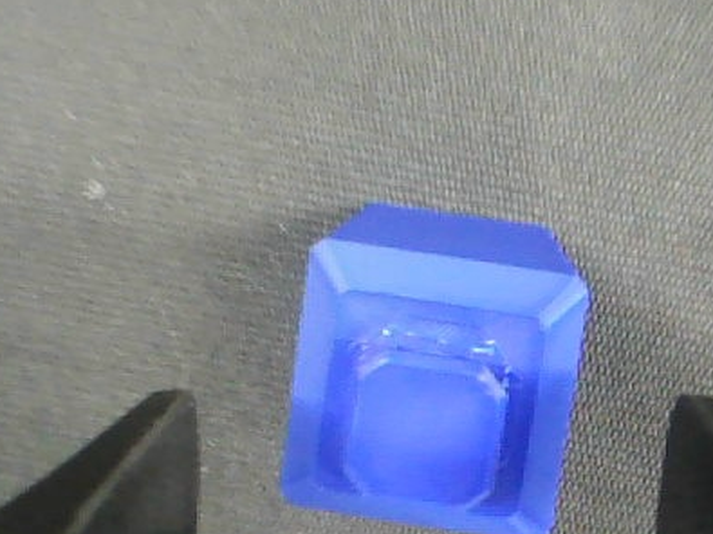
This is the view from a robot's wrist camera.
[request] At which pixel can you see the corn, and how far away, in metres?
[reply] This photo doesn't show any corn.
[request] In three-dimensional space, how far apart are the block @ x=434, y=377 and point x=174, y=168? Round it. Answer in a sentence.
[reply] I get 0.11 m.
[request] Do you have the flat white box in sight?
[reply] No.
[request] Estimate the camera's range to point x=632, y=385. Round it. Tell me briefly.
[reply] Roughly 0.21 m.
